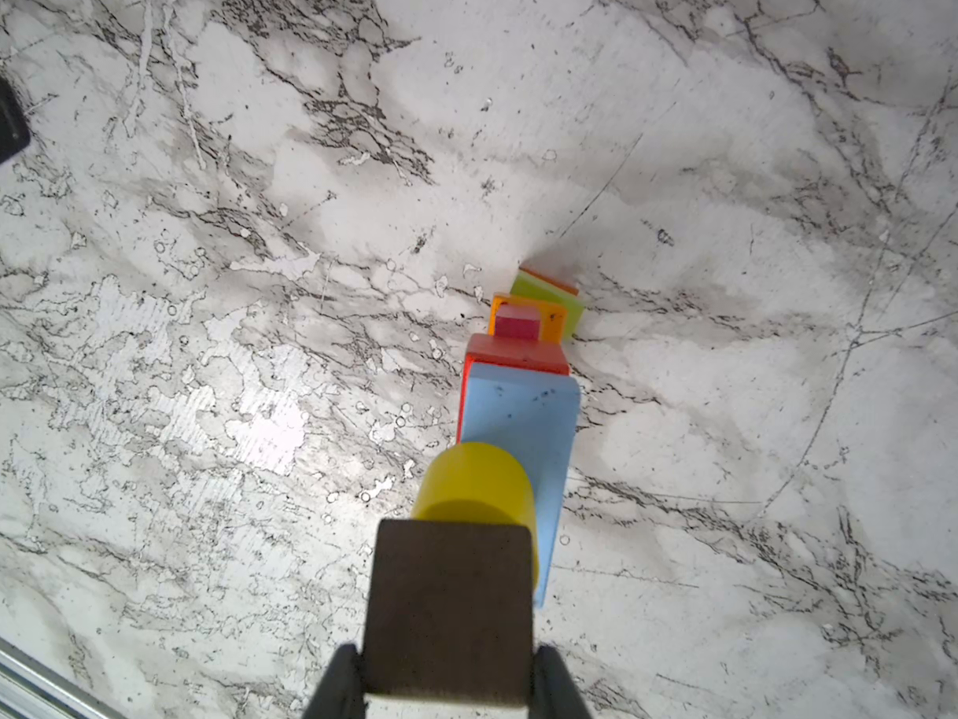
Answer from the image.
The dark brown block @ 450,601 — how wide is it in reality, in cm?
3 cm
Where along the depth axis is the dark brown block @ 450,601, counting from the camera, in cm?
10 cm
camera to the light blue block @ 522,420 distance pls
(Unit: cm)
13 cm
